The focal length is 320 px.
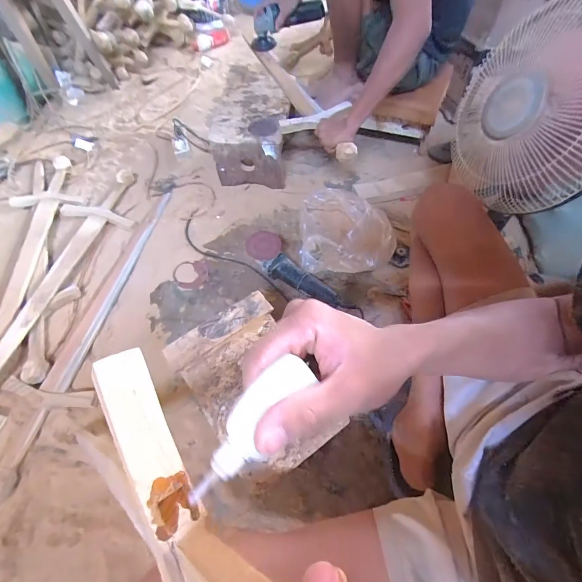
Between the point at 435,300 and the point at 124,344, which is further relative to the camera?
the point at 124,344

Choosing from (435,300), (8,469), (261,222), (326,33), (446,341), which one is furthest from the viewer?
(326,33)

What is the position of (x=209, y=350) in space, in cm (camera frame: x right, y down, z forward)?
(-16.6, 12.2, 64.9)

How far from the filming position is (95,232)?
3.355 feet

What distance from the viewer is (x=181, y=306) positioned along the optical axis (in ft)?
2.96

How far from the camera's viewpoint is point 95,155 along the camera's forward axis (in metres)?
1.24

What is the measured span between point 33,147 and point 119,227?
2.137ft

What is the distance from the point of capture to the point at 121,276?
39.53 inches

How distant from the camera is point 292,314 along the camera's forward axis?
21.7 cm

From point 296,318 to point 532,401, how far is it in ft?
1.28

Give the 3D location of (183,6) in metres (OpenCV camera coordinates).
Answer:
(-0.544, -1.434, 1.610)

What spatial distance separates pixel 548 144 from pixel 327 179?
27.90 inches

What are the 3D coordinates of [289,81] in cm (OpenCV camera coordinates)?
(-0.5, -72.4, 110.5)

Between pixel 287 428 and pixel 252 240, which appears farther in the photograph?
pixel 252 240

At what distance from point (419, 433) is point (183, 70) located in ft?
6.14

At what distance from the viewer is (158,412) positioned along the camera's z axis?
193mm

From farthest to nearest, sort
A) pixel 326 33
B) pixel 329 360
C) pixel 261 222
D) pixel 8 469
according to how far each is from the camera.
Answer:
1. pixel 326 33
2. pixel 261 222
3. pixel 8 469
4. pixel 329 360

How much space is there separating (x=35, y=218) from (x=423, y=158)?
1.31 m

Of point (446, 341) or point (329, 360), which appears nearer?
point (329, 360)

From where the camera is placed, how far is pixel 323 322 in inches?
8.17

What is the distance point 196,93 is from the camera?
56.06 inches

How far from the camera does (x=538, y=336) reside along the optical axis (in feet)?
1.05

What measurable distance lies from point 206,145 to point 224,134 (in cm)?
23.3
